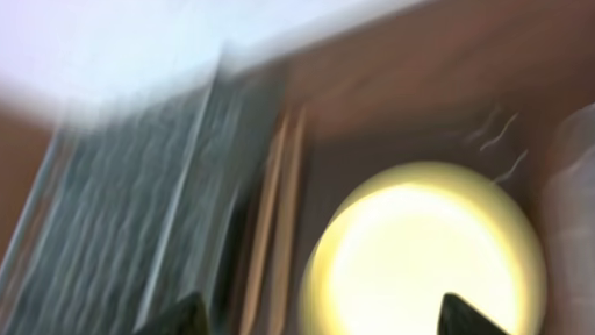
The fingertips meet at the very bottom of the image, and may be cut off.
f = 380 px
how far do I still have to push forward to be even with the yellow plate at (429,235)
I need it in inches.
Roughly 7.6 in.
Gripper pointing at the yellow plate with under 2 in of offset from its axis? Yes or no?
No.
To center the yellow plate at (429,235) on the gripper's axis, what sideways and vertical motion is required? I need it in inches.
3.5 in right; 3.7 in down.
